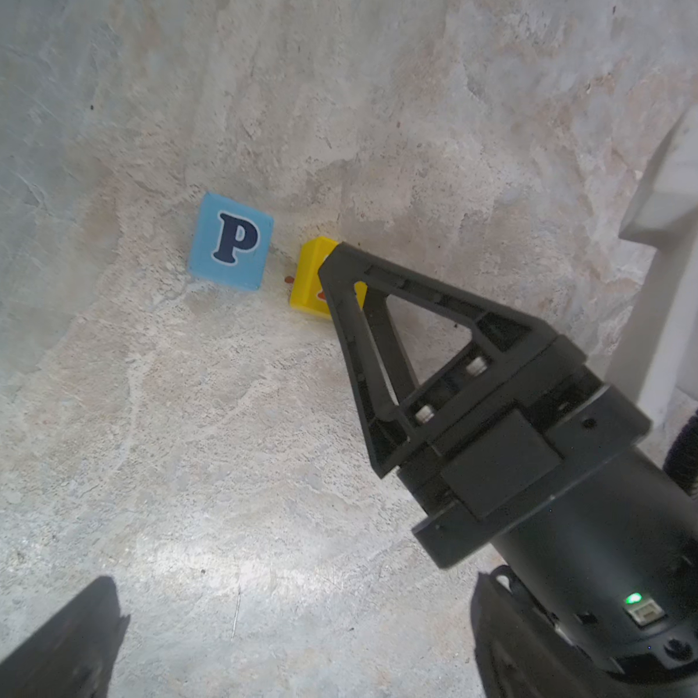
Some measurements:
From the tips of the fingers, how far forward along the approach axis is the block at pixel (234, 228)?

9.6 centimeters.

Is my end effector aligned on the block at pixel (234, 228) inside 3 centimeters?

No.

